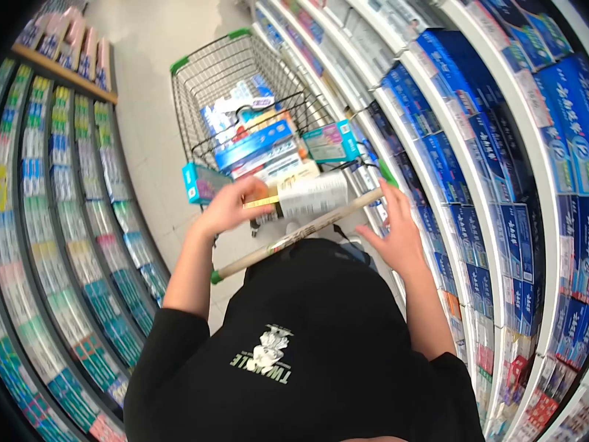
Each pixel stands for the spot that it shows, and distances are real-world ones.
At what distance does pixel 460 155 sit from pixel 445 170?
13.2 centimetres

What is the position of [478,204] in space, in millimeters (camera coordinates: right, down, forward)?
(467, -47, 432)

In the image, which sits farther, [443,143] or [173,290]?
[443,143]

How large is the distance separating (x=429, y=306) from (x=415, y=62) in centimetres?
55.7

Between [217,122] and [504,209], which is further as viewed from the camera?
[217,122]

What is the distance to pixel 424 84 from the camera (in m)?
0.41

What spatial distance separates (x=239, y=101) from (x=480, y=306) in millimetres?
1359

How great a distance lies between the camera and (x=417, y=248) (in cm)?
34.7

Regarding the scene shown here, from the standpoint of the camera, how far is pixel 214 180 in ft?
2.19

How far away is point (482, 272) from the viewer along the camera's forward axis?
54.8 centimetres

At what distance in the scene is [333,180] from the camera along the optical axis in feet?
1.36

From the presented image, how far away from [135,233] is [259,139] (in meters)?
1.29

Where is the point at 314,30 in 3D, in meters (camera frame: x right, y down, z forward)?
(0.072, -0.868, 0.748)

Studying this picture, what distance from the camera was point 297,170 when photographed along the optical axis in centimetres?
61.9

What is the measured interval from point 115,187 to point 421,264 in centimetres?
184.6

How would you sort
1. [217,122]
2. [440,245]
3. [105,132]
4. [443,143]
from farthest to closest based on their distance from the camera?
[105,132], [217,122], [440,245], [443,143]

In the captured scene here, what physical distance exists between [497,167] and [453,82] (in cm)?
21.9

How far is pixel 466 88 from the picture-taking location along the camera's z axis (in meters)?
0.32

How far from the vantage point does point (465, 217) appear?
21.41 inches

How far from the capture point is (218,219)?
0.39 metres

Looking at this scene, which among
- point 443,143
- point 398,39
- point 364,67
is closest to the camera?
point 398,39

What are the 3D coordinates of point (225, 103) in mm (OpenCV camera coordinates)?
(-334, -554, 932)

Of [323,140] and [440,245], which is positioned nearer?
[323,140]
